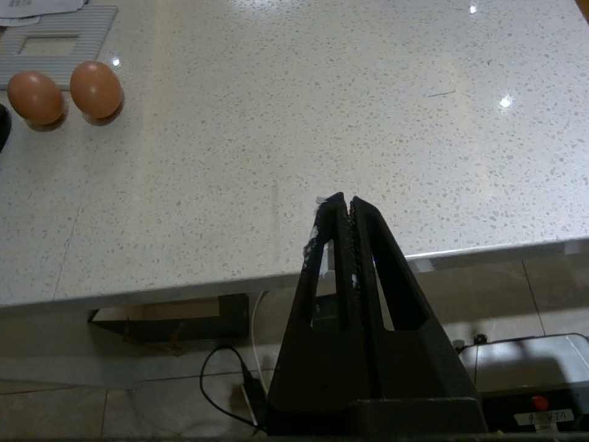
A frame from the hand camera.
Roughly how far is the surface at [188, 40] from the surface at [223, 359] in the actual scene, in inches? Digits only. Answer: 38.3
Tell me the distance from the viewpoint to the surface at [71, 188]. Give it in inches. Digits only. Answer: 15.3
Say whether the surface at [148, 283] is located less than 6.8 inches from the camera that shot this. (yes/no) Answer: no
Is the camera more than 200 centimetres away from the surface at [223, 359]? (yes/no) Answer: no
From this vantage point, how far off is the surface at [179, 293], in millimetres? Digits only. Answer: 344
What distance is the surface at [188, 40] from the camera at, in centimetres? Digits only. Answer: 44.5
